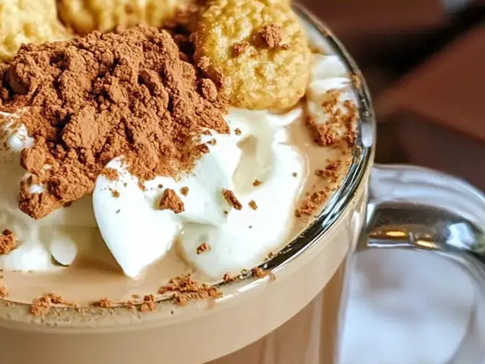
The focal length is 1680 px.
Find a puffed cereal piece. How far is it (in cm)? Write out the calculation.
Location: (253, 51)
Endpoints: (209, 5), (298, 99)
Apparent span = sqrt((298 - 209)**2 + (99 - 5)**2) = 129 px
Physical span ~ 1.9 cm
Distance from the camera = focal length * physical span / apparent span = 1680 * 1.9 / 129 = 24.7 cm
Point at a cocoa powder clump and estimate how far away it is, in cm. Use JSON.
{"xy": [97, 111], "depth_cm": 23.9}
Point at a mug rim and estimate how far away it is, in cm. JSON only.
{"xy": [269, 266], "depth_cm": 23.1}
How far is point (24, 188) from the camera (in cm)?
23.1
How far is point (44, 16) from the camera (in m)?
0.256
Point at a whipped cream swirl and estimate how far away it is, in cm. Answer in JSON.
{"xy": [117, 204], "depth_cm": 23.0}
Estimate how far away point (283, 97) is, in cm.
24.8
